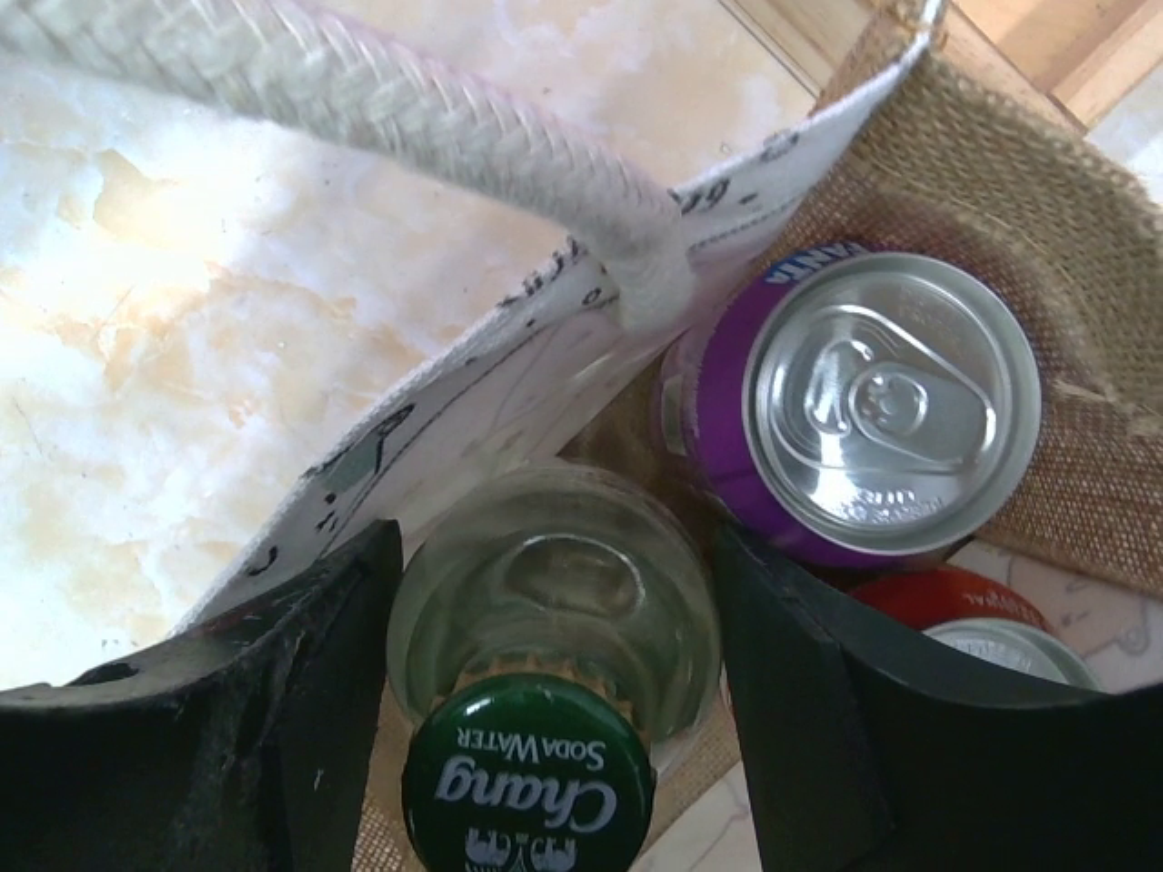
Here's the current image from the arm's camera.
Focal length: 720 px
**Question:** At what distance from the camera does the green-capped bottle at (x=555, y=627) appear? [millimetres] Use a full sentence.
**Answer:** The distance from the camera to the green-capped bottle at (x=555, y=627) is 113 mm.

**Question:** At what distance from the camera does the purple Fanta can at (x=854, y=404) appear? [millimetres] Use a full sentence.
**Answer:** The distance from the camera to the purple Fanta can at (x=854, y=404) is 126 mm.

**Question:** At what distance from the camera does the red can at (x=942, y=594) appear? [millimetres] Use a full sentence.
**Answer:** The distance from the camera to the red can at (x=942, y=594) is 134 mm.

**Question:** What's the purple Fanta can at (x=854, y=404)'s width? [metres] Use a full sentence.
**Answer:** From the image, the width of the purple Fanta can at (x=854, y=404) is estimated at 0.058 m.

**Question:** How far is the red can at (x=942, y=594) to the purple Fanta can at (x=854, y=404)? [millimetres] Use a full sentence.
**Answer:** The vector from the red can at (x=942, y=594) to the purple Fanta can at (x=854, y=404) has a length of 41 mm.

